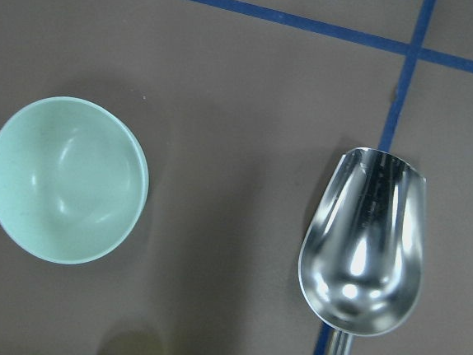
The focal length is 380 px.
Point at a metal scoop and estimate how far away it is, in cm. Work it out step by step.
Location: (361, 252)
Edge pixels: (356, 334), (366, 148)
Apparent span = √((366 - 356)² + (334 - 148)²) = 186 px
True span ≈ 15.6 cm
Depth = focal length · true span / apparent span = 380 · 15.6 / 186 = 31.9 cm
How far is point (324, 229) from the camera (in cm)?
31.9
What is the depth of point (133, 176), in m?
0.348
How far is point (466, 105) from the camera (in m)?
0.324
